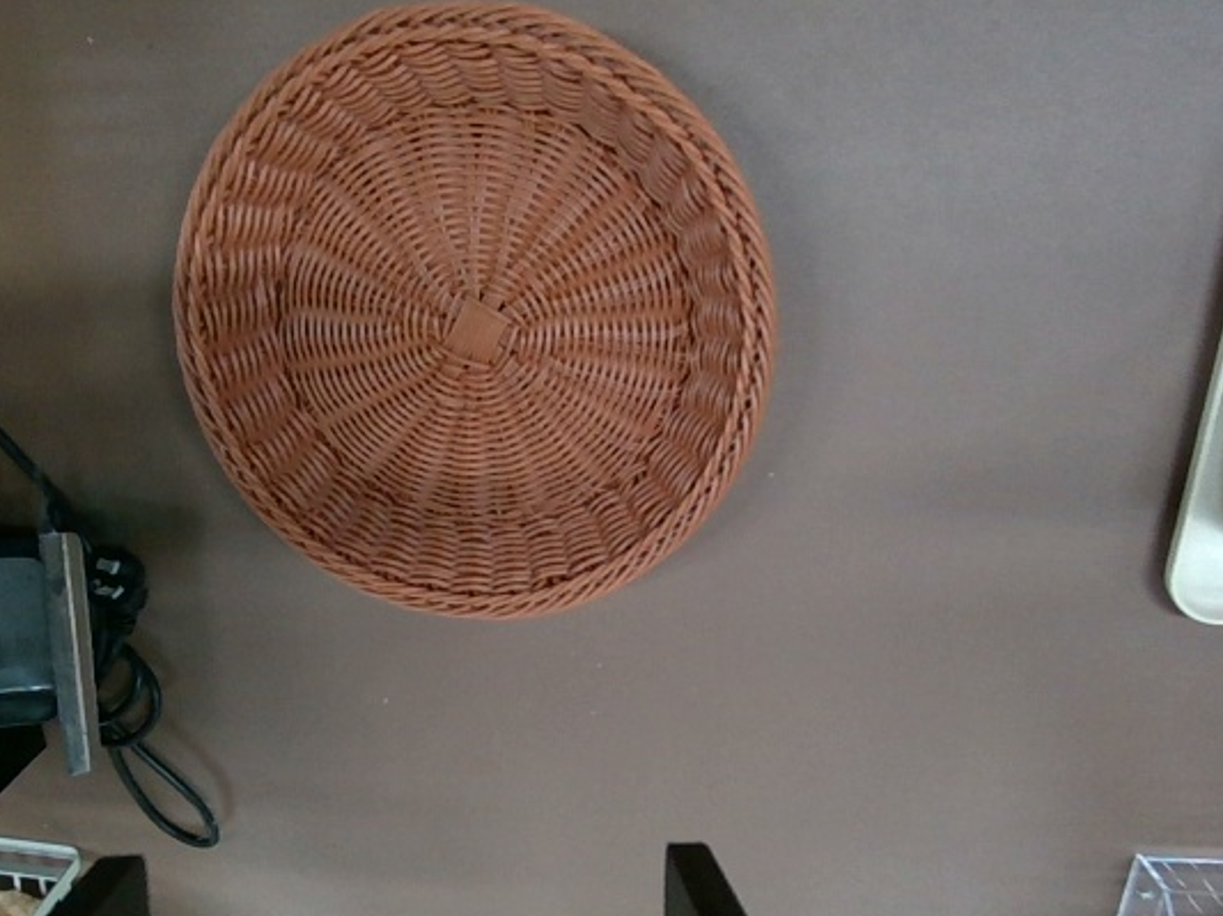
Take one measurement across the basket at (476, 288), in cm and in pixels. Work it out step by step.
True size ≈ 29.0 cm
Edge pixels: (175, 309), (772, 309)
Size in the image = 772 - 175 = 597 px
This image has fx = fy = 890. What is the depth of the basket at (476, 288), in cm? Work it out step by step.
Distance = focal length × true size / size in the image = 890 × 29.0 / 597 = 43.2 cm
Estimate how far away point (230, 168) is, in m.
0.41
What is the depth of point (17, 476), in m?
0.54
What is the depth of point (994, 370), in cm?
46.7
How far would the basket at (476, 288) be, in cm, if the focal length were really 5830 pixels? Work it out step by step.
Distance = focal length × true size / size in the image = 5830 × 29.0 / 597 = 283.2 cm
